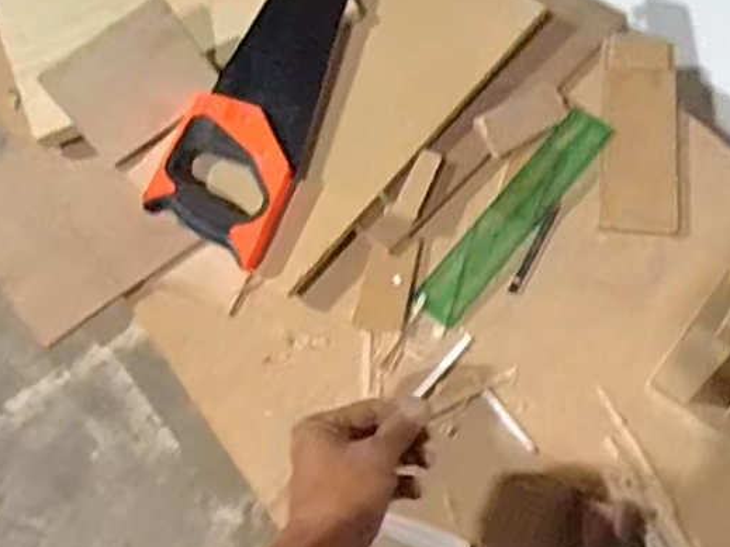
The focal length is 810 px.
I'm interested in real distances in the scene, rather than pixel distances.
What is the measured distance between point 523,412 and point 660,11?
73.9cm

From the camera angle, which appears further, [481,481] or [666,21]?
[666,21]

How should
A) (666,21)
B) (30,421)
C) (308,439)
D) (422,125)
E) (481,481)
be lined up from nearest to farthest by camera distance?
1. (308,439)
2. (481,481)
3. (422,125)
4. (666,21)
5. (30,421)

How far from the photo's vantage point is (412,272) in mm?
707

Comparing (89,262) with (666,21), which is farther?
(666,21)

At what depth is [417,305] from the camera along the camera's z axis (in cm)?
69.5

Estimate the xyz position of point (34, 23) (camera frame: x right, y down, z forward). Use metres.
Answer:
(-0.300, -0.229, 0.769)

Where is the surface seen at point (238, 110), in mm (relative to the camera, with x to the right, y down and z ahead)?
(-109, -143, 720)

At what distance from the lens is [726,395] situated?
62.0 centimetres

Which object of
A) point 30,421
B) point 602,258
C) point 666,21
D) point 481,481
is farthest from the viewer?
point 30,421

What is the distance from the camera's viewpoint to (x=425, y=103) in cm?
78.2

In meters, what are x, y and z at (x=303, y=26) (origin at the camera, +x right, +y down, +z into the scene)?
(-0.058, -0.235, 0.773)

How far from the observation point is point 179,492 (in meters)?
1.427

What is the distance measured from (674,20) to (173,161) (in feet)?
2.494

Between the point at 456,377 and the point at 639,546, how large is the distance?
0.189m

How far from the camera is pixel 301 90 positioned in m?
0.750

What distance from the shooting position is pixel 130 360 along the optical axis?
5.030 feet

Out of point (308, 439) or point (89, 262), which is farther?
point (89, 262)

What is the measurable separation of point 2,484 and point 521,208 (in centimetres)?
115.4

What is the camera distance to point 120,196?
0.738 m

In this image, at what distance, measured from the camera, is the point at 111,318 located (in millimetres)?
1536

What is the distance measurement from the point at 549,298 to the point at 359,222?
0.588 ft

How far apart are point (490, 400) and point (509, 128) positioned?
259mm
